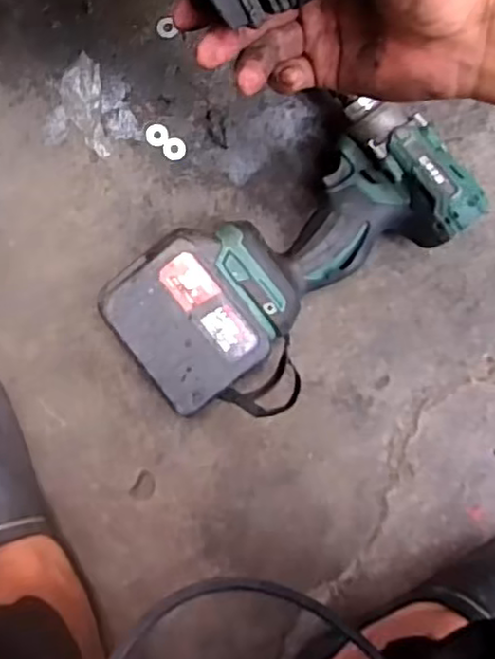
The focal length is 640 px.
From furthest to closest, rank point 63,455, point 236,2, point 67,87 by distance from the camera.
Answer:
point 63,455 → point 67,87 → point 236,2

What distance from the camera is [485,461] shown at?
1.996ft

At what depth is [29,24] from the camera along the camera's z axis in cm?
49.0

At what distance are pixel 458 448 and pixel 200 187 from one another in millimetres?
295

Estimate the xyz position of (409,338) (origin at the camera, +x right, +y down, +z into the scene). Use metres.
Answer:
(0.127, -0.001, 0.583)

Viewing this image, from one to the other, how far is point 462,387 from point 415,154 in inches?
7.93

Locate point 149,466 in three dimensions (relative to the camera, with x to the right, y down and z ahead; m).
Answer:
(-0.085, 0.108, 0.571)

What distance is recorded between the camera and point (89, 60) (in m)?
0.502

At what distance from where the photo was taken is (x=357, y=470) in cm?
59.3

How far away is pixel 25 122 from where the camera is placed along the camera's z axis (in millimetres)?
507

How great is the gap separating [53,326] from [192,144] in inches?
7.71

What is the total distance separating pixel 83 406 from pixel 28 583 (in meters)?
0.131

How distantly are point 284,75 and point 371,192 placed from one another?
0.688ft

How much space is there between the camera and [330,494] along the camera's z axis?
0.594 m

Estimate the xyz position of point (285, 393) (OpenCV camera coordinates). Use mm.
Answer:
(27, 46, 573)

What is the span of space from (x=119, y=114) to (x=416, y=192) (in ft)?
0.801

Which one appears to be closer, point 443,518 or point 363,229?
point 363,229

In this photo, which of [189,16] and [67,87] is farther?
[67,87]

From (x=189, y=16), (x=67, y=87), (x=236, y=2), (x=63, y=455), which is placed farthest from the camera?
(x=63, y=455)

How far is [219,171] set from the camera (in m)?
0.540

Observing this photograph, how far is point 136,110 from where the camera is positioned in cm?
51.9

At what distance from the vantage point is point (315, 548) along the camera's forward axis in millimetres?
596
